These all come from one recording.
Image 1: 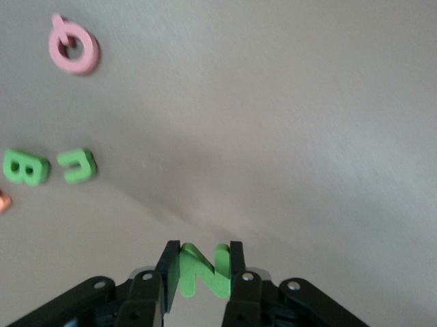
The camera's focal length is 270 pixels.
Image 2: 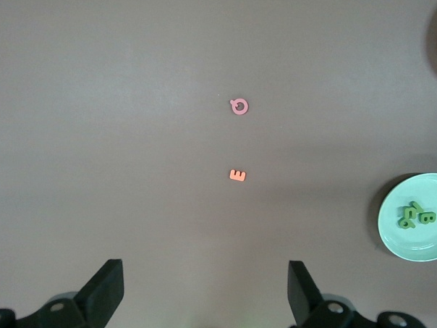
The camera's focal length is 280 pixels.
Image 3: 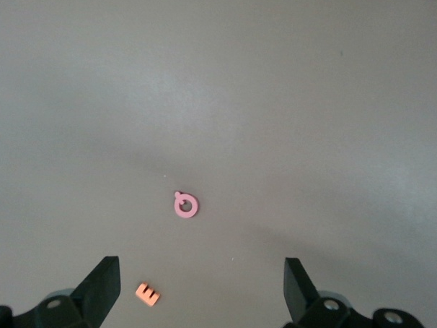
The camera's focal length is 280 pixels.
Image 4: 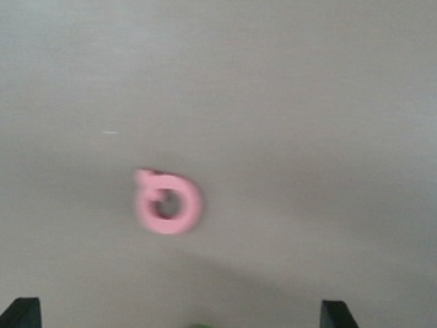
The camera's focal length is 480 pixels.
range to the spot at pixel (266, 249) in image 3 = 372mm
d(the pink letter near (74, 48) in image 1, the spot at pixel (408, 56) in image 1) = 239mm
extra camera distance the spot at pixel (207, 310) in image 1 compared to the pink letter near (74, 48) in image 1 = 54mm
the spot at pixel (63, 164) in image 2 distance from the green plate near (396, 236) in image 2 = 762mm
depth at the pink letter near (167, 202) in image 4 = 265mm
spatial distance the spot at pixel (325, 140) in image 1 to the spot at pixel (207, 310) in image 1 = 185mm
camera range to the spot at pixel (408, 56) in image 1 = 184mm
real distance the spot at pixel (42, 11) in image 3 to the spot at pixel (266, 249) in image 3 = 469mm
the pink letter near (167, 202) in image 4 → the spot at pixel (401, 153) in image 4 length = 129mm
